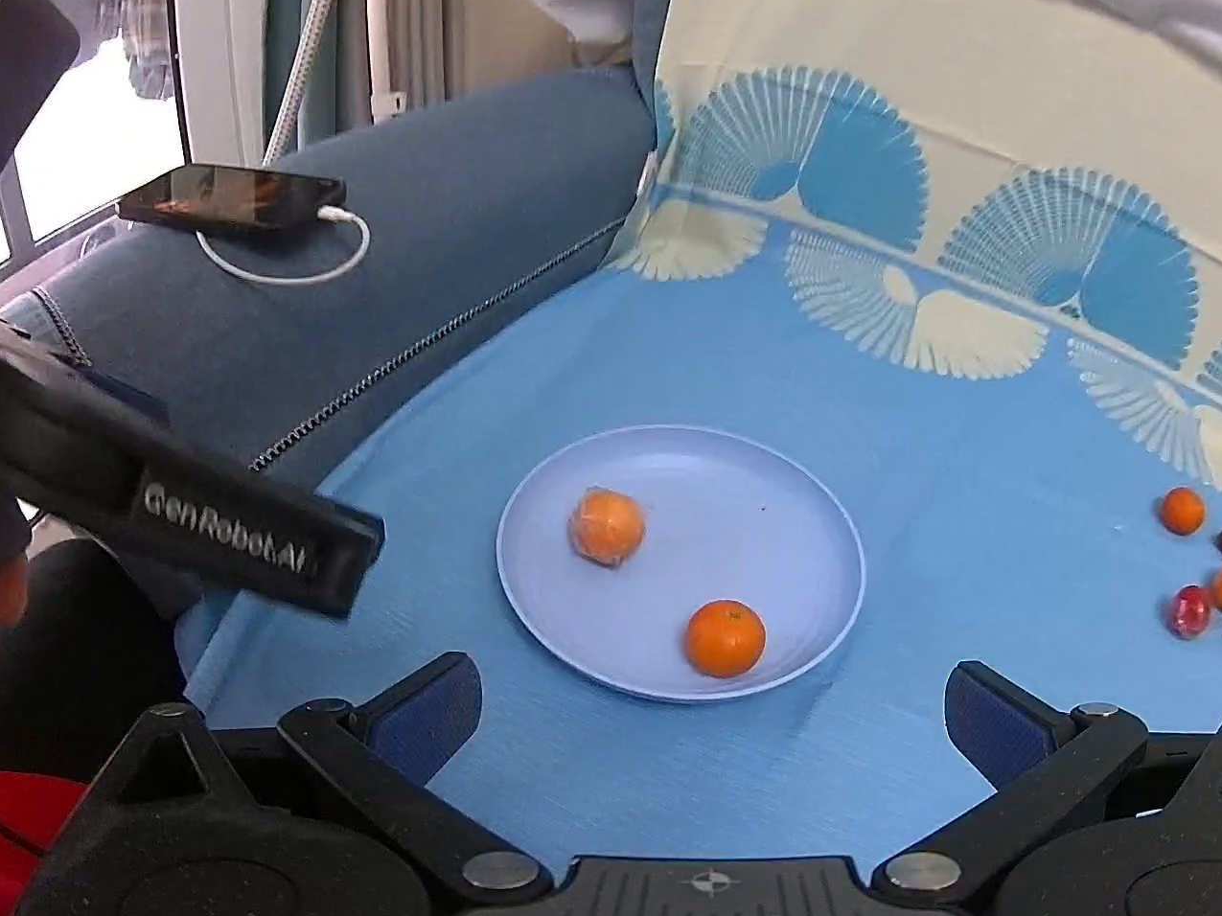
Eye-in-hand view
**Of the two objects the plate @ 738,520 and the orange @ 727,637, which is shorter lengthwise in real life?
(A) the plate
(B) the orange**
(B) the orange

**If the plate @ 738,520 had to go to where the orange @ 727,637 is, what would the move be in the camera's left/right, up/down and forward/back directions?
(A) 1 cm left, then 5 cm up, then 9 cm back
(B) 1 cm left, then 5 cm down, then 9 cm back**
(B) 1 cm left, then 5 cm down, then 9 cm back

